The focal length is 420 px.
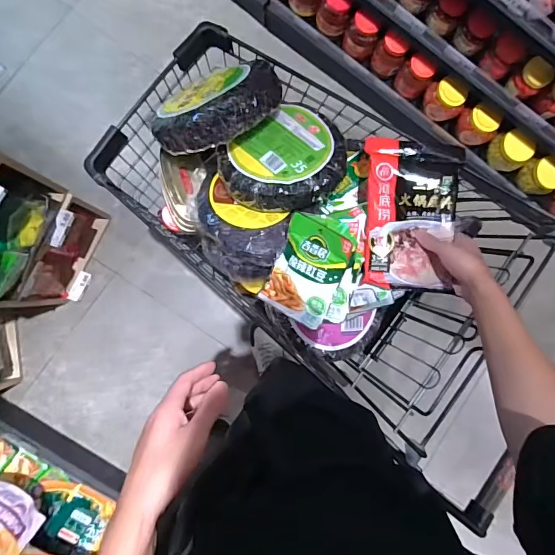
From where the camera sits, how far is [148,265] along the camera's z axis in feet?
4.401

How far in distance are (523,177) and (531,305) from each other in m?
0.601

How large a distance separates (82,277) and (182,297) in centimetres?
29.7

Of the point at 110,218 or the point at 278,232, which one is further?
the point at 110,218

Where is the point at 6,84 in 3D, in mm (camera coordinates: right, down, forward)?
(-818, -589, 1328)

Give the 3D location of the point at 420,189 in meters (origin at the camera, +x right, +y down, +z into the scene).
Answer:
(0.216, -0.133, 0.609)

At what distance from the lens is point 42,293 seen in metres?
1.245

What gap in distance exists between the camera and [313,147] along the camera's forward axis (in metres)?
0.635

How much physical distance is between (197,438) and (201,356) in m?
0.955

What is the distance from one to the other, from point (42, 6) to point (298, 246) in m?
1.309

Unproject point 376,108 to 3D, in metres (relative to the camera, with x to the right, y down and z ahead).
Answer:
(0.322, -0.547, 1.311)

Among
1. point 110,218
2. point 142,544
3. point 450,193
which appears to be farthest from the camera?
point 110,218

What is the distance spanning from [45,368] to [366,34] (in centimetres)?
135.0

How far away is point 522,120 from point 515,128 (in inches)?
1.76

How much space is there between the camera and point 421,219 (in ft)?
2.059

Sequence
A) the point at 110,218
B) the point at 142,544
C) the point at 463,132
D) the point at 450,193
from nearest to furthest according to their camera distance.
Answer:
1. the point at 142,544
2. the point at 450,193
3. the point at 463,132
4. the point at 110,218

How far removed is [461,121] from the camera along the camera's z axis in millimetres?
1157

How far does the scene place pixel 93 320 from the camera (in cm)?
132.9

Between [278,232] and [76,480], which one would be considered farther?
[76,480]

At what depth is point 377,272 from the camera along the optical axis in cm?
61.2

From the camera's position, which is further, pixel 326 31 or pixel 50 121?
pixel 50 121

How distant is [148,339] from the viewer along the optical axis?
4.427 feet

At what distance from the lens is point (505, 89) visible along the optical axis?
1.004m
